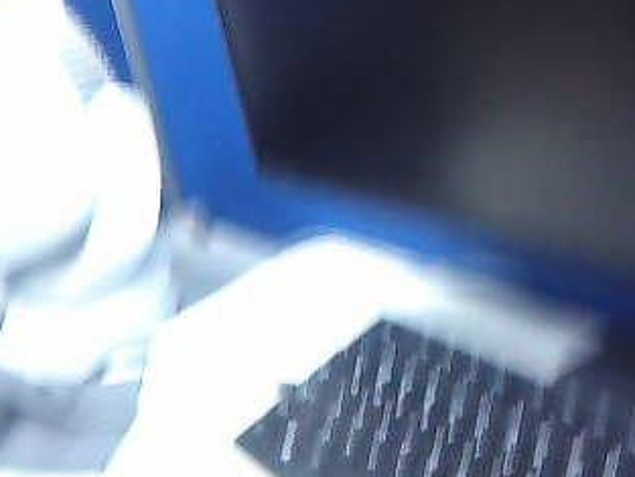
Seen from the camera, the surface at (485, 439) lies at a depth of 49.4cm.
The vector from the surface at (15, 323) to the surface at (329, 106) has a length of 37.1cm.
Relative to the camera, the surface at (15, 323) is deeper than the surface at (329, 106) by 22.9cm.
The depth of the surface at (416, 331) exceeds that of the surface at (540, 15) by 19.8cm.
